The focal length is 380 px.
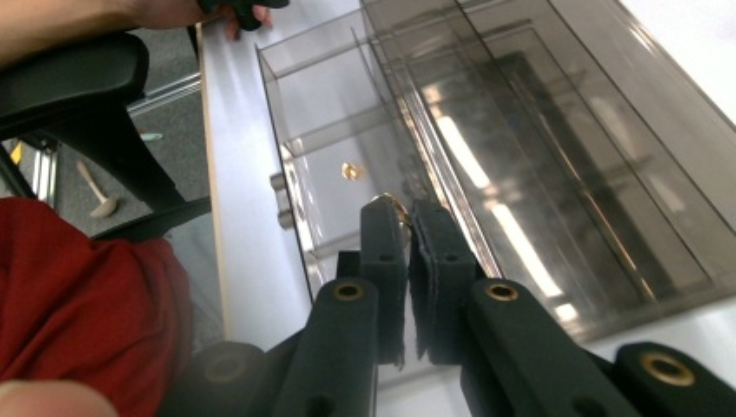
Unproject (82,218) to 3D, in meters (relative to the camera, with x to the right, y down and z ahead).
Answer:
(-0.944, 0.029, 1.241)

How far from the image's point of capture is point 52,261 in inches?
13.98

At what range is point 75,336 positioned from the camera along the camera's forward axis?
325 millimetres

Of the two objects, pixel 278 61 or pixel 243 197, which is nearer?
pixel 278 61

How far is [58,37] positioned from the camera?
0.382 metres

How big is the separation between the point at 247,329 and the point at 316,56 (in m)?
0.202

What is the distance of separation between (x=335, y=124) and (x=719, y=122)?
11.29 inches

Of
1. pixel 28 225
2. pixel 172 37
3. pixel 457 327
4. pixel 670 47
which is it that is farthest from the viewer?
pixel 172 37

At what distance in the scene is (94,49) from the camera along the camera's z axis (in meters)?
0.387

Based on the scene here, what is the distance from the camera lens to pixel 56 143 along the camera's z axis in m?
1.390

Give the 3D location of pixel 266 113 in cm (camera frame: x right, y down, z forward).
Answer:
(-9.3, -8.9, 35.2)

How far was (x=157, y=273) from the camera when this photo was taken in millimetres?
405

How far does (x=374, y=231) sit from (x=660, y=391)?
60 mm

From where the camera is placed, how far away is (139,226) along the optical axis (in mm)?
559

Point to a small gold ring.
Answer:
(403, 216)

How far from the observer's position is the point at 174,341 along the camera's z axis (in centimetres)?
36.2

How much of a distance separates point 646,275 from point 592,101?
0.130m

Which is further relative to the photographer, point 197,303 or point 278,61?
point 197,303
